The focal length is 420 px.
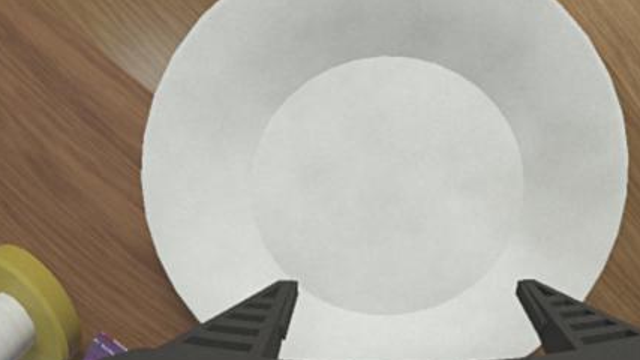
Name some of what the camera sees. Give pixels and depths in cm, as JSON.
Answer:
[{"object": "plate", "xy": [385, 152], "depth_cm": 17.0}]

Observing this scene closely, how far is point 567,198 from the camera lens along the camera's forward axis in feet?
0.524

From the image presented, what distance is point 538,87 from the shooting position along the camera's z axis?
0.148 meters

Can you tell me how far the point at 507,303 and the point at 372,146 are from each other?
100 millimetres

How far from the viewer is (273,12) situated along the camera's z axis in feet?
0.485

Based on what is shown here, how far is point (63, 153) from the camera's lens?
195mm

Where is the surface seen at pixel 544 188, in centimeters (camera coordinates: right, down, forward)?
(9.8, 0.5, 16.3)

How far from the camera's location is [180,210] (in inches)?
6.98

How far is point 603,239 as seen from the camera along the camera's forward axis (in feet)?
0.511

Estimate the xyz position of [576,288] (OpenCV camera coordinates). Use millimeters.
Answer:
(118, 54, 165)

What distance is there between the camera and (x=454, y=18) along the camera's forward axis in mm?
144

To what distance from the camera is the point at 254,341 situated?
7.3 centimetres

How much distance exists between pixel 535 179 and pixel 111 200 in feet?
0.673
